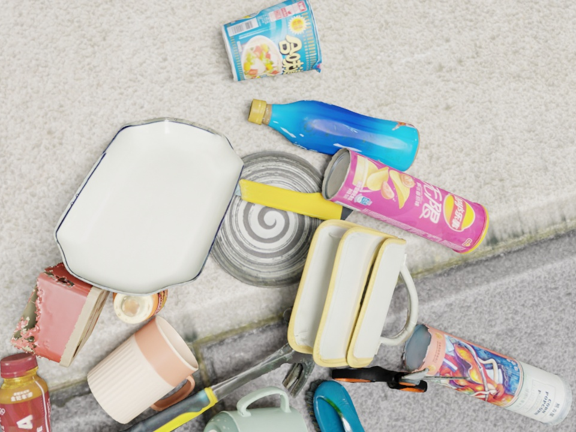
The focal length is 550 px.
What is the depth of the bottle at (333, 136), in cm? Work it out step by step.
Opposite edges: (249, 109), (416, 151)
Physical span parallel to the image plane ≈ 22.2 cm
Apparent span = √((416 − 249)² + (151 − 109)²) = 172 px
Distance = focal length × physical span / apparent span = 550 × 22.2 / 172 = 71.0 cm
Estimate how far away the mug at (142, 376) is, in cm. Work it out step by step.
Opposite edges: (99, 404), (182, 337)
Physical span parallel to the image plane ≈ 13.1 cm
Apparent span = √((182 − 99)² + (404 − 337)²) = 107 px
Distance = focal length × physical span / apparent span = 550 × 13.1 / 107 = 67.3 cm
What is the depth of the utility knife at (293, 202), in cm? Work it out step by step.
Opposite edges: (239, 187), (350, 213)
Physical span parallel to the image plane ≈ 14.7 cm
Apparent span = √((350 − 239)² + (213 − 187)²) = 114 px
Distance = focal length × physical span / apparent span = 550 × 14.7 / 114 = 70.9 cm
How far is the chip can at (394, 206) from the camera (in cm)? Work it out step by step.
Opposite edges: (325, 169), (485, 236)
Physical span parallel to the image plane ≈ 22.1 cm
Apparent span = √((485 − 325)² + (236 − 169)²) = 173 px
Distance = focal length × physical span / apparent span = 550 × 22.1 / 173 = 70.3 cm
